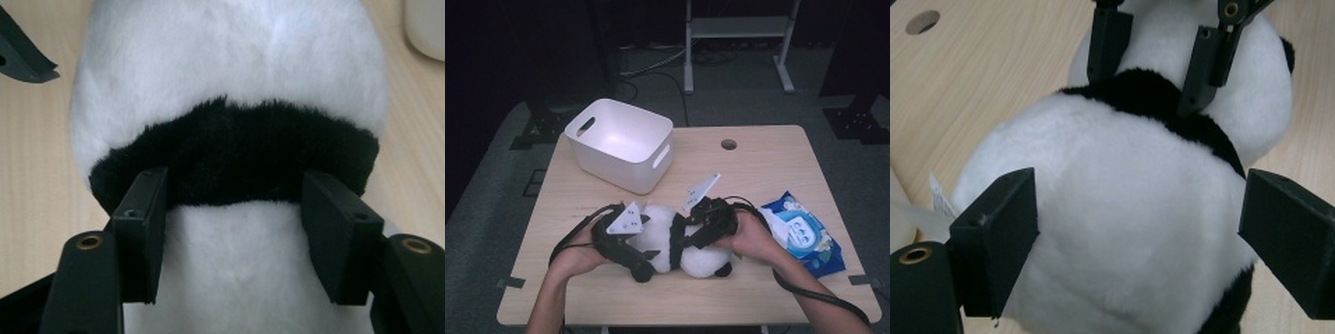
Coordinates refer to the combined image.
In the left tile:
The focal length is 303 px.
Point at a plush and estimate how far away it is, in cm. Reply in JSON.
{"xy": [228, 63], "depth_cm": 9.8}
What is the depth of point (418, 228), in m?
0.186
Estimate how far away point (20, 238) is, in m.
0.201
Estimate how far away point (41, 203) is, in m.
0.209
